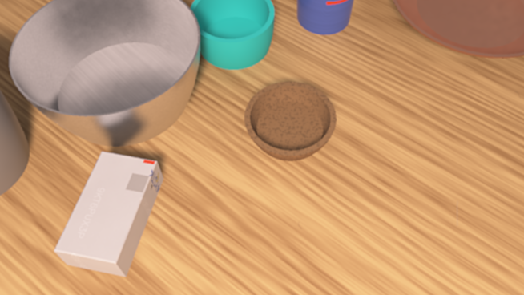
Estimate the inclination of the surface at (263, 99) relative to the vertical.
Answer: ~18 degrees
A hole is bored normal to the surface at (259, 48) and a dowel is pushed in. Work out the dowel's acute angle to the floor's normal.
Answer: ~85 degrees
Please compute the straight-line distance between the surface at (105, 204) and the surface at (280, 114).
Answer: ~133 millimetres
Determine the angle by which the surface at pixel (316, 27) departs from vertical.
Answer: ~2 degrees
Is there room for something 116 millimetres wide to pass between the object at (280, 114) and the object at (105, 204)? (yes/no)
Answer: no
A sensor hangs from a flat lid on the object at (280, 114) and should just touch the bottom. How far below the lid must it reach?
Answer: ~13 millimetres
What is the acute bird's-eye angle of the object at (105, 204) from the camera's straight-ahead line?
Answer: ~14 degrees
